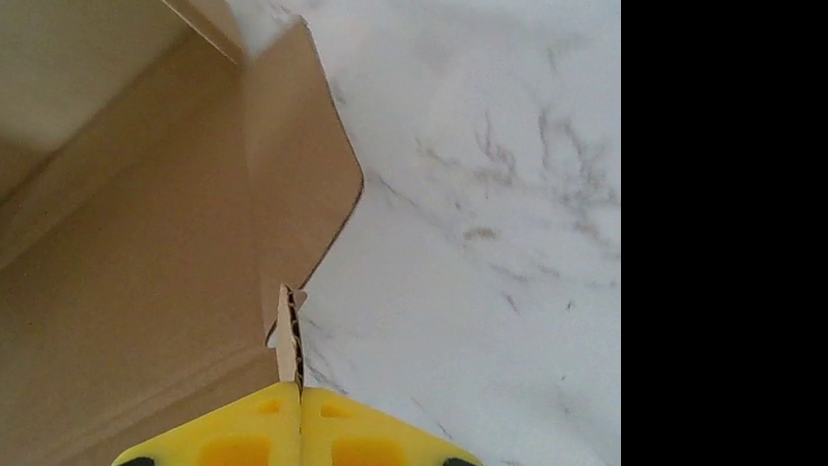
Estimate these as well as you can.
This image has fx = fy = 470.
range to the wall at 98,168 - 28.3 cm.
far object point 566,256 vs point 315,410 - Point 566,256.
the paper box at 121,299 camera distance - 24.8 cm.
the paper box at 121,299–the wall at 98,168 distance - 8.8 cm.
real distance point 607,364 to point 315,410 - 18.0 cm.
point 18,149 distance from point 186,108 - 12.3 cm.
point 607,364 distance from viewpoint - 20.3 cm.
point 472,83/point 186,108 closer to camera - Point 472,83.
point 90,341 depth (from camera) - 25.3 cm.
